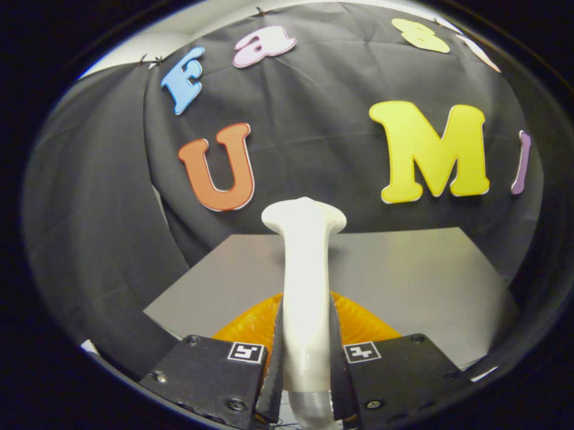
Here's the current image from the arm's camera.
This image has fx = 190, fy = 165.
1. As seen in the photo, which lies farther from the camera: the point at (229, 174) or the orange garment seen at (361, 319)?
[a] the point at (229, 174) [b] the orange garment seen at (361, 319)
a
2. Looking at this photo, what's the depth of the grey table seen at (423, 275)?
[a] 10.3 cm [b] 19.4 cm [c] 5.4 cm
b
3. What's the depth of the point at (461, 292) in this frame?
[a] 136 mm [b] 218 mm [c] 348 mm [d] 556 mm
a
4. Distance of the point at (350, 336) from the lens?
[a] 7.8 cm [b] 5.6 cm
a
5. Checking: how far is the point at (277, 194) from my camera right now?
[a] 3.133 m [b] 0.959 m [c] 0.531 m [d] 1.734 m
c
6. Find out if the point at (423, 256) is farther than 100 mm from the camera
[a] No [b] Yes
b
